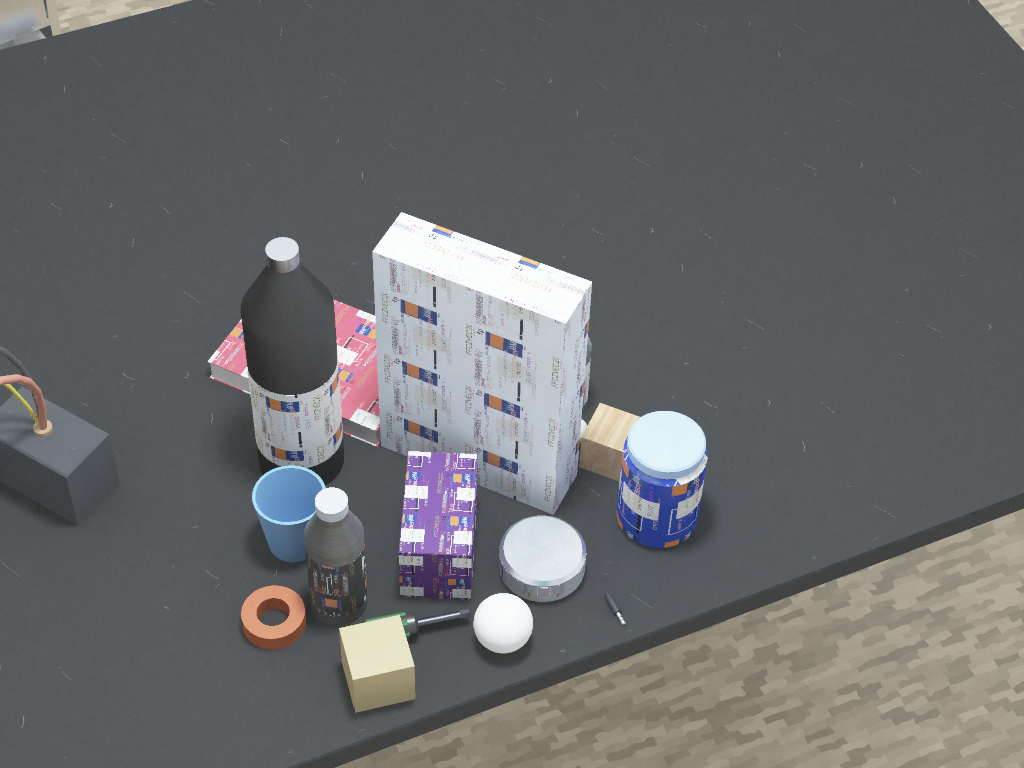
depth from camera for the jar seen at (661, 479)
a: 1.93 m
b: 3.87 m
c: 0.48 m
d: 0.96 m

a

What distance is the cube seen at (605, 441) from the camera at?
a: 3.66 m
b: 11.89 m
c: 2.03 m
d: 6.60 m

c

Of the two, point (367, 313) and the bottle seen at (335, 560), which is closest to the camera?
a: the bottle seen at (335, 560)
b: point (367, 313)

a

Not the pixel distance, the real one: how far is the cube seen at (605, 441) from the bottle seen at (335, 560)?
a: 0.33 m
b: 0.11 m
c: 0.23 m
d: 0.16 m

a

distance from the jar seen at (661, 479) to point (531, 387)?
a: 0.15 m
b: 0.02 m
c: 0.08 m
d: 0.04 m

a

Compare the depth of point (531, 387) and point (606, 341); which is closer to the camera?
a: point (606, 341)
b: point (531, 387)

b

